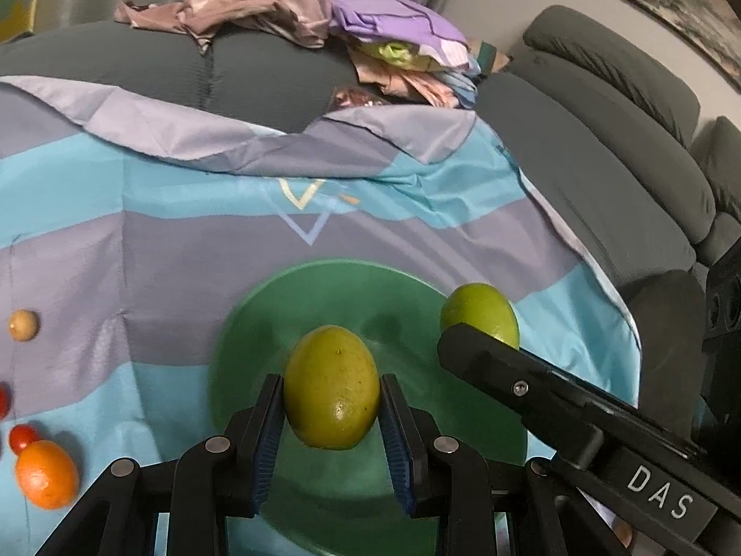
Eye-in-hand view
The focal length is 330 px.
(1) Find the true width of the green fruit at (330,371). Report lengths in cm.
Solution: ~3.2 cm
